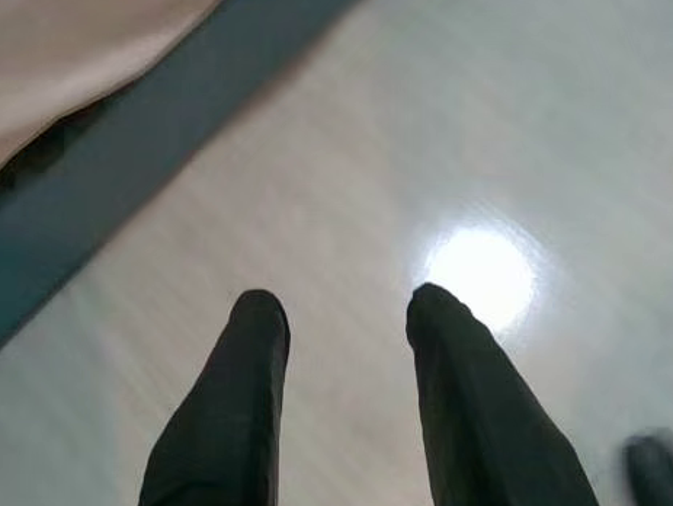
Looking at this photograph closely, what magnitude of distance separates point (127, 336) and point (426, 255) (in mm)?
389

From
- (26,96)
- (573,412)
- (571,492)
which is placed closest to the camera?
(571,492)

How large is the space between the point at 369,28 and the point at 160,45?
0.438 meters

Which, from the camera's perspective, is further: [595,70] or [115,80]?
[595,70]

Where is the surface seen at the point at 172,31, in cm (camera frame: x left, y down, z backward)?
(13.9, -18.7, -49.2)

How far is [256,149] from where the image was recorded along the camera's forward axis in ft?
2.605

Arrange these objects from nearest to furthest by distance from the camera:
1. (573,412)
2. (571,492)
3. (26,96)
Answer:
1. (571,492)
2. (26,96)
3. (573,412)

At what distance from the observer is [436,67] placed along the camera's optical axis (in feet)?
2.661

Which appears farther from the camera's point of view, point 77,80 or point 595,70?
point 595,70

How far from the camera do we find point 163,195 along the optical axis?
76.8 cm

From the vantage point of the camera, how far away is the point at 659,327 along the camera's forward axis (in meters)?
0.673

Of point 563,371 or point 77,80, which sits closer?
point 77,80

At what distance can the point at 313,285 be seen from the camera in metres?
0.707

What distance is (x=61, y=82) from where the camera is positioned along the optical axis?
0.449 metres

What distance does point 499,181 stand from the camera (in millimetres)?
743

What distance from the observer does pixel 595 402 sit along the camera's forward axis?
2.129ft

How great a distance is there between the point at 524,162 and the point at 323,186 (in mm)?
252

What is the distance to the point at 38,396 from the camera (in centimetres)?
76.4

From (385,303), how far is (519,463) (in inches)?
24.64

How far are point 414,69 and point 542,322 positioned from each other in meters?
0.374

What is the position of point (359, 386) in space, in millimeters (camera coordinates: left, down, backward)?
(-25, 148, -666)

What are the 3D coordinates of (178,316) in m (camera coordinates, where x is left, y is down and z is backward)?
(0.199, 0.080, -0.738)

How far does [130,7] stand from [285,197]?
34.7cm
